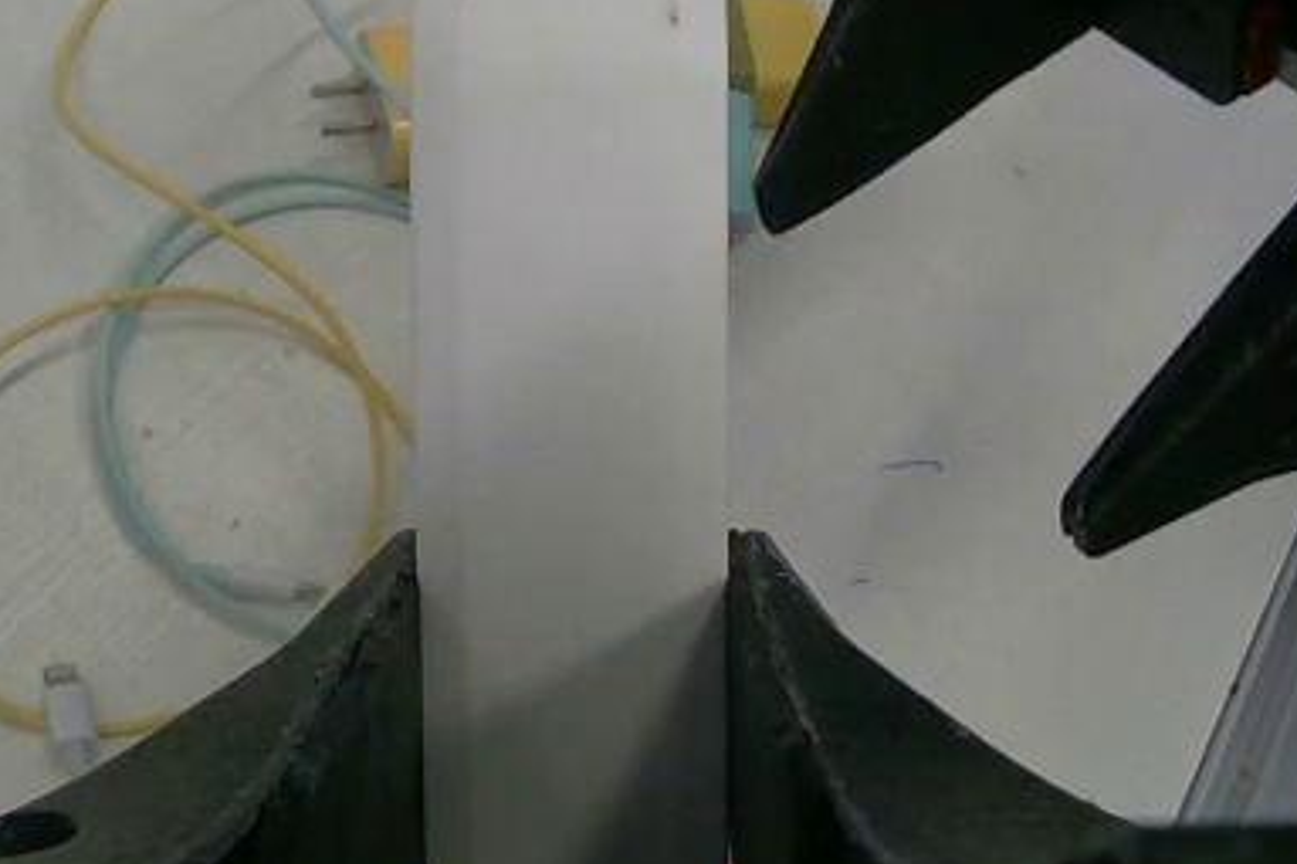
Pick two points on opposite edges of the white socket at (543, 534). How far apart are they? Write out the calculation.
Real size ≈ 2.9 cm
Opposite edges: (419, 535), (727, 534)
Apparent size = sqrt((727 - 419)^2 + (535 - 534)^2) = 308 px
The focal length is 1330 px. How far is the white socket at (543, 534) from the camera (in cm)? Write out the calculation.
Depth = focal length * real size / apparent size = 1330 * 2.9 / 308 = 12.5 cm
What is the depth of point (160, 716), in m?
0.30
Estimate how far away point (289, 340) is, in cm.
34.6
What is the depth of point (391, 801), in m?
0.11
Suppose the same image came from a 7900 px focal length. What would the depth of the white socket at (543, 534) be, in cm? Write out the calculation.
Depth = focal length * real size / apparent size = 7900 * 2.9 / 308 = 74.4 cm
